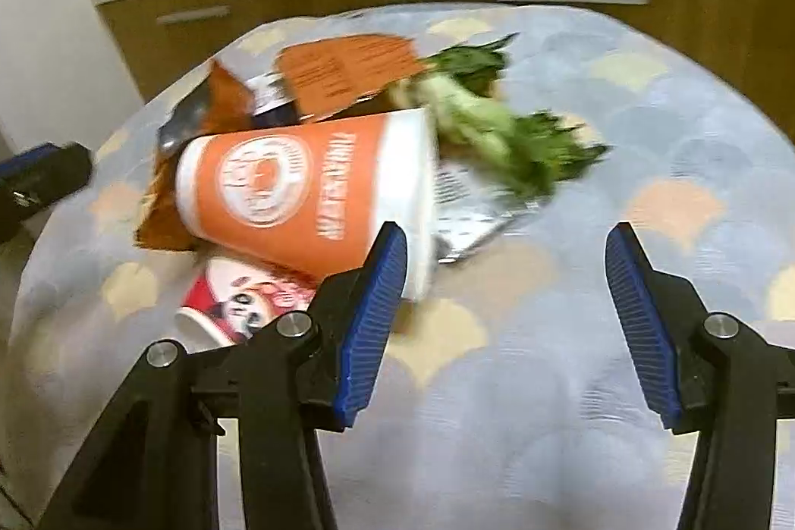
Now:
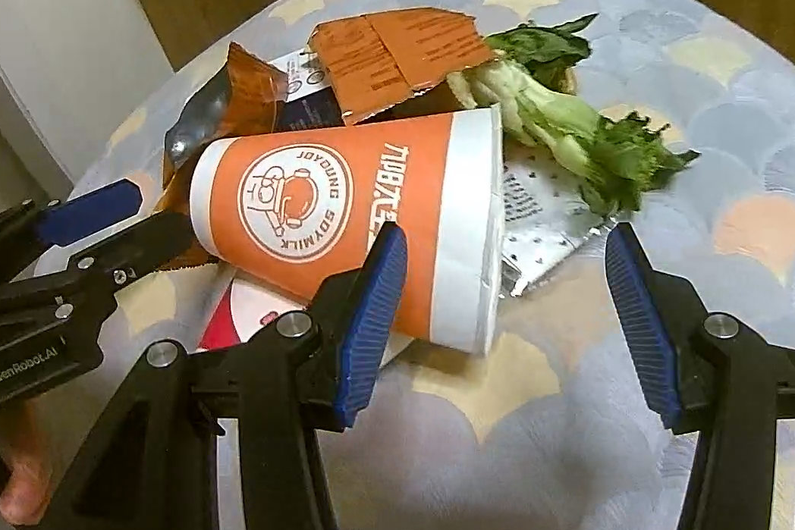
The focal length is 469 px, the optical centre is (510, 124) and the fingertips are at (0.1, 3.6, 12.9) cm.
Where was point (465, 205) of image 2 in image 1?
[396, 176]
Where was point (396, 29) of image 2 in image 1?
[348, 50]
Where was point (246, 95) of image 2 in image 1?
[224, 102]
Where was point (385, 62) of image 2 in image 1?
[338, 76]
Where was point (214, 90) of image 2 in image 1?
[196, 98]
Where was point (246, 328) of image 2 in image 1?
[221, 295]
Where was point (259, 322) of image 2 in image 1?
[231, 287]
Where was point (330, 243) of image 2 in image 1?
[292, 210]
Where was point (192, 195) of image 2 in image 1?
[178, 179]
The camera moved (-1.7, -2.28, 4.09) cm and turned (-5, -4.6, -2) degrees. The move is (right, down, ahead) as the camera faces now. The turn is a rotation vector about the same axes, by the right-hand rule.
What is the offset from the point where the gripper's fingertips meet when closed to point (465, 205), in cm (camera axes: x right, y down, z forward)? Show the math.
In image 1: (396, 176)
Lens distortion: small
Without the rotation = (396, 176) rotated by (5, 4.6, 2) degrees = (435, 131)
Parallax in y = 131 - 205 = -74 px
Pixels from centre = 131 - 124 = 7 px
Depth = (focal length × move down - pixels from centre × move ahead) / parallax = (469 × (-2.28) - 7 × 4.09) / (-74) = (-1069.32 - 28.63) / (-74) = -1097.95 / (-74) = 14.8 cm
Right of the camera = (x - centre x) × depth / focal length = (465 - 510) × 14.8 / 469 = -1.4 cm
Down from the camera = (y - centre y) × depth / focal length = (205 - 124) × 14.8 / 469 = 2.6 cm
From the fingertips = (right, down, depth) - fingertips = (-1.4, 2.6, 14.8) - (0.1, 3.6, 12.9) = (-1.5, -1.0, 1.9) cm
Between the fingers? no
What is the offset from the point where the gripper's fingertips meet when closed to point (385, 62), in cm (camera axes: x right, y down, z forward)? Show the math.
In image 1: (338, 76)
Lens distortion: small
Without the rotation = (338, 76) rotated by (5, 4.6, 2) degrees = (380, 31)
Parallax in y = 31 - 62 = -31 px
Pixels from centre = 31 - 124 = -93 px
Depth = (focal length × move down - pixels from centre × move ahead) / parallax = (469 × (-2.28) - (-93) × 4.09) / (-31) = (-1069.32 - (-380.37)) / (-31) = -688.95 / (-31) = 22.2 cm
Right of the camera ≈ -6.1 cm
Down from the camera ≈ -3.0 cm
From the fingertips = (right, down, depth) - fingertips = (-6.1, -3.0, 22.2) - (0.1, 3.6, 12.9) = (-6.2, -6.6, 9.3) cm
Between the fingers? no
